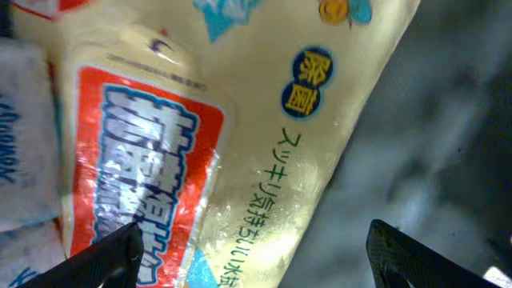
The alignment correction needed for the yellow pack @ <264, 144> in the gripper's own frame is 4 mm right and 29 mm up.
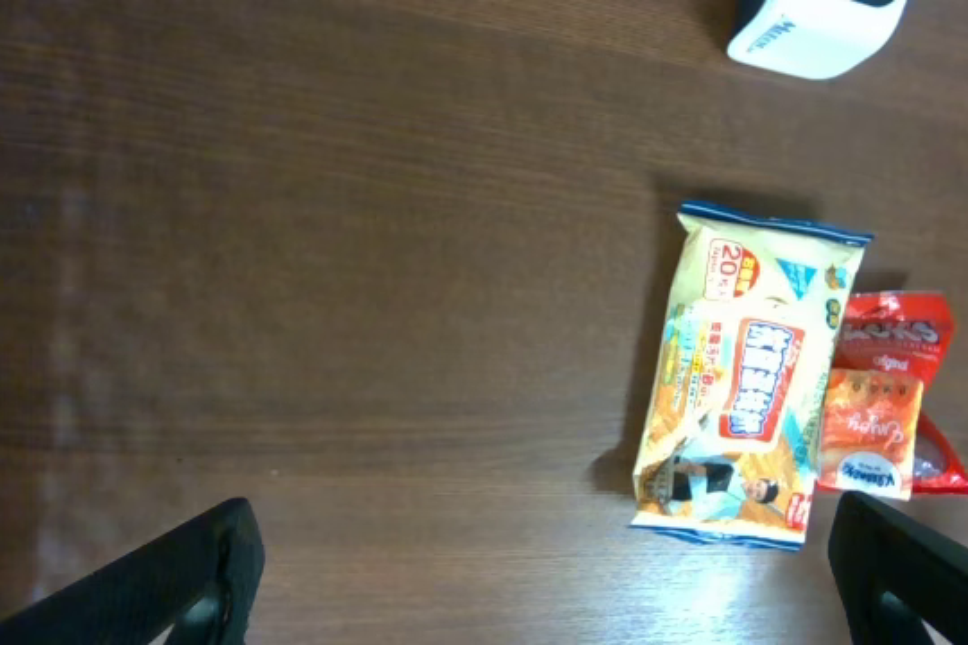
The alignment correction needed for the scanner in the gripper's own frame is 159 mm right and 80 mm up.
